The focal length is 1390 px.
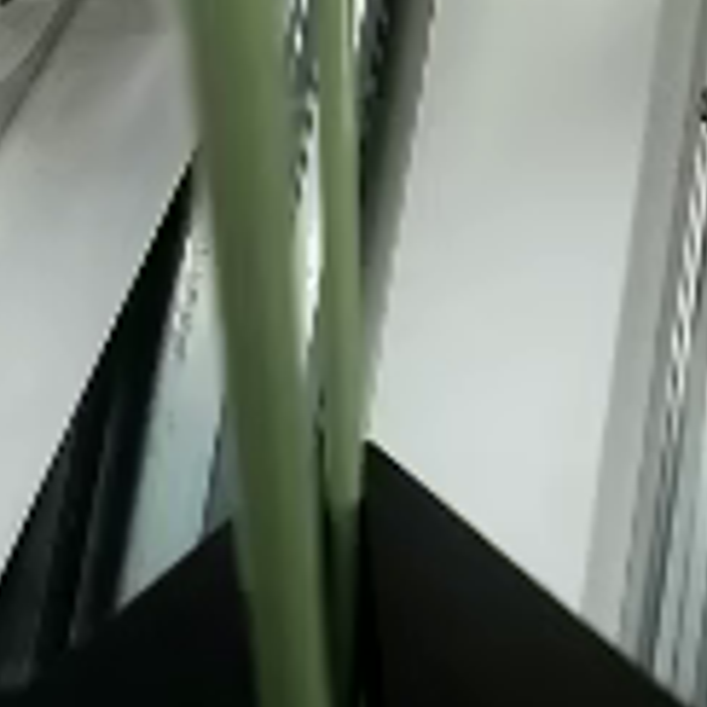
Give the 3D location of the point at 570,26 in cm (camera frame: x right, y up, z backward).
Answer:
(4.8, 7.2, -30.5)

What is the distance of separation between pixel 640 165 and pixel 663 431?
6.0cm

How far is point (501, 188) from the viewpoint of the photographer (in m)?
0.297

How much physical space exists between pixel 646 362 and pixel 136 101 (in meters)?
0.130

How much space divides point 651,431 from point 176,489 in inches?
4.31

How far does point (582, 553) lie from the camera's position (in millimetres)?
308

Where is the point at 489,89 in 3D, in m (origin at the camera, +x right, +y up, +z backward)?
(0.029, 0.056, -0.296)

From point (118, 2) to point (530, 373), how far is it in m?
0.117

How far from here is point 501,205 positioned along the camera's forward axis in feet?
0.976

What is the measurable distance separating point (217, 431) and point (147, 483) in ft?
0.056

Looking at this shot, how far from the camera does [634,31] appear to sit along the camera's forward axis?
0.313 metres

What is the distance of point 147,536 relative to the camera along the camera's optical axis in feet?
0.874

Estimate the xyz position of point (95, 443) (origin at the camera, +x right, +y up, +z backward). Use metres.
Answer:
(-0.048, -0.017, -0.261)

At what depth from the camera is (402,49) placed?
0.938 feet

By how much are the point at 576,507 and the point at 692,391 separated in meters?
0.036

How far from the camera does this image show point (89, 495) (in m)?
0.261

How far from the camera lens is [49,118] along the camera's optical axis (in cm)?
25.0

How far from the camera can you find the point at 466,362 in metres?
0.294
